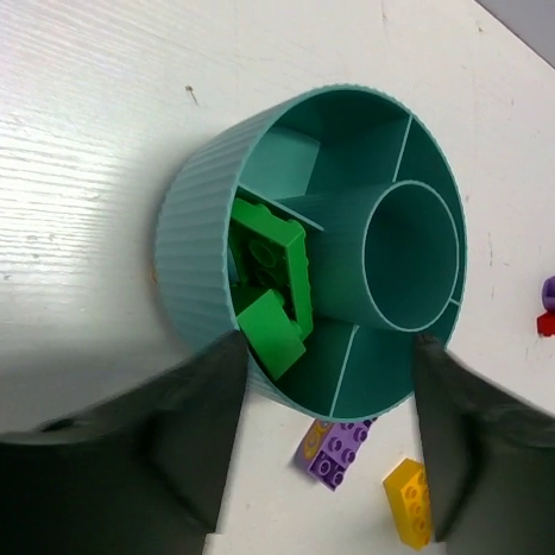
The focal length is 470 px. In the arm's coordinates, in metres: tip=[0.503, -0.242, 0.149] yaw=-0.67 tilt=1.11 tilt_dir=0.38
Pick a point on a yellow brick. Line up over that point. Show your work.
Yellow brick: at (405, 486)
Where the gripper would land: (258, 333)
Offset right in the image: about 0.185 m
Offset up in the image: about -0.135 m
Image right, in the arm's axes = (cos(yaw), sin(yaw)) = (cos(-0.67), sin(-0.67)) = (0.784, -0.621)
Image up, in the arm's axes = (-sin(yaw), cos(yaw)) = (0.621, 0.784)
Move = offset right * image right + offset up * image up = 0.185 * (0.784, -0.621) + (-0.135) * (0.621, 0.784) = (0.061, -0.221) m
Target = tip + move = (0.503, -0.242) + (0.061, -0.221) = (0.564, -0.463) m
Distance to move = sqrt(0.061^2 + (-0.221)^2) = 0.229 m
Lined up before the move (within 0.02 m)? 0.229 >= 0.02, so no
